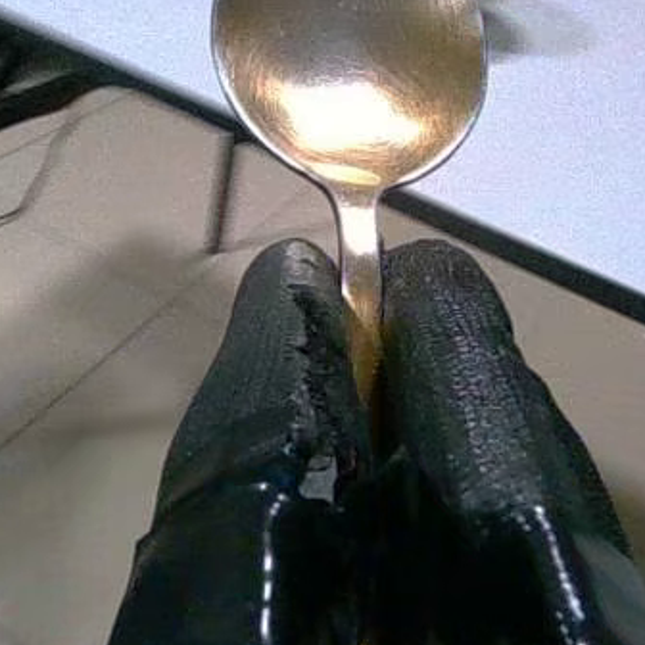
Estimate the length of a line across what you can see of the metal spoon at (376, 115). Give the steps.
Actual span: about 3.7 cm
Opposite edges: (280, 158), (487, 66)
Span in the image = sqrt((487 - 280)^2 + (158 - 66)^2) = 227 px
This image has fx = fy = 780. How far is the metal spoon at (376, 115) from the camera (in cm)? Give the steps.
Distance = focal length * actual span / span in the image = 780 * 3.7 / 227 = 12.7 cm
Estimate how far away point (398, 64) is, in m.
0.122
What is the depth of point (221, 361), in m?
0.073
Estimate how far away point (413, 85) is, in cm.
12.2
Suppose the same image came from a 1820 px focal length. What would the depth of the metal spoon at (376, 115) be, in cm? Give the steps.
Distance = focal length * actual span / span in the image = 1820 * 3.7 / 227 = 29.7 cm
